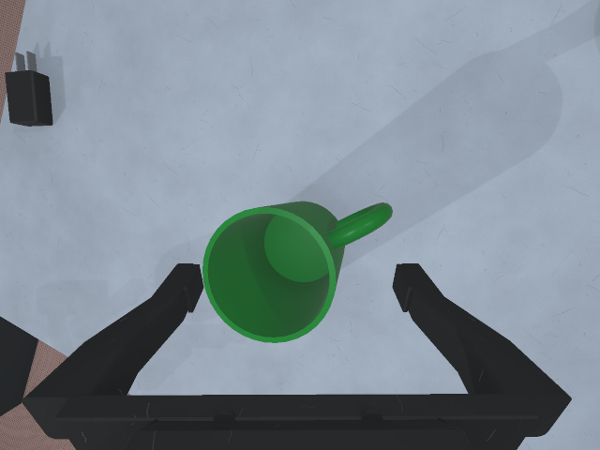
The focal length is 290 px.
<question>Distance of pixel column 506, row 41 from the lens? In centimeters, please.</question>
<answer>The z-distance from the camera to pixel column 506, row 41 is 19.3 centimeters.</answer>
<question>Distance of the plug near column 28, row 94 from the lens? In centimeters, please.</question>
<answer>The z-distance from the camera to the plug near column 28, row 94 is 25.3 centimeters.</answer>
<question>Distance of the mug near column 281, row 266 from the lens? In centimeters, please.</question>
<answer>The z-distance from the camera to the mug near column 281, row 266 is 23.7 centimeters.</answer>
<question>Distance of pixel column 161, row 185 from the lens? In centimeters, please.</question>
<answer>The z-distance from the camera to pixel column 161, row 185 is 25.5 centimeters.</answer>
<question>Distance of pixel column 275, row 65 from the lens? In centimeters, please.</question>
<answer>The z-distance from the camera to pixel column 275, row 65 is 22.4 centimeters.</answer>
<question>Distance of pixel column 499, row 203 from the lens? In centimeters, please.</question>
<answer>The z-distance from the camera to pixel column 499, row 203 is 20.4 centimeters.</answer>
